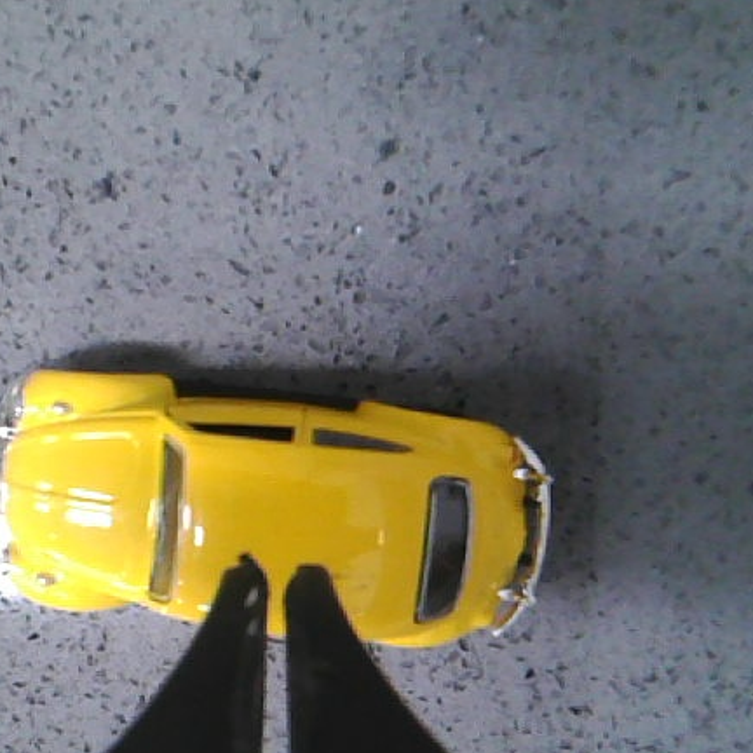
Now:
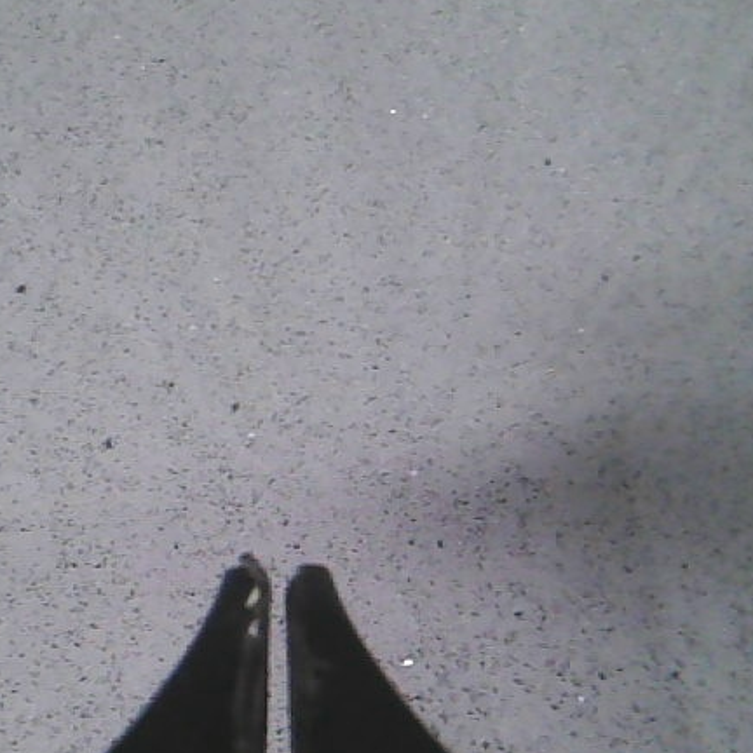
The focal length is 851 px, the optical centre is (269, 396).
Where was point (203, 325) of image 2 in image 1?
out of view
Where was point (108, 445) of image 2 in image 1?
[110, 190]
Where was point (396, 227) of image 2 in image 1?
out of view
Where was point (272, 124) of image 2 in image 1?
out of view
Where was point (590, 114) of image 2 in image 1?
out of view
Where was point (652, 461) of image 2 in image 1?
out of view
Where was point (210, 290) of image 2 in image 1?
out of view
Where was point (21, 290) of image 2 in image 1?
out of view
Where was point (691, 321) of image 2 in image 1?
out of view
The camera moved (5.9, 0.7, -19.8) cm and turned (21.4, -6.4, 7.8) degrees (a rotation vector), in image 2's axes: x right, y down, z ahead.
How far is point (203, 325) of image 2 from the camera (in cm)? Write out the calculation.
Match in image 1: out of view, so can't triangulate
Depth: about 39.9 cm
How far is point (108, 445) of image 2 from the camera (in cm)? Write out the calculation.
Match in image 1: (110, 190)
Lens distortion: small
With the camera's turn undone = (110, 190) rotated by (-21.4, 6.4, -7.8) degrees = (205, 529)
Disparity in x = 205 - 108 = 97 px
Pixels from centre = 205 - 269 = -64 px
Depth = (focal length * move right - pixels from centre * move ahead) / disparity = (851 * 5.9 - (-64) * (-19.8)) / 97 = (5020.9 - 1267.2) / 97 = 3753.7 / 97 = 38.7 cm
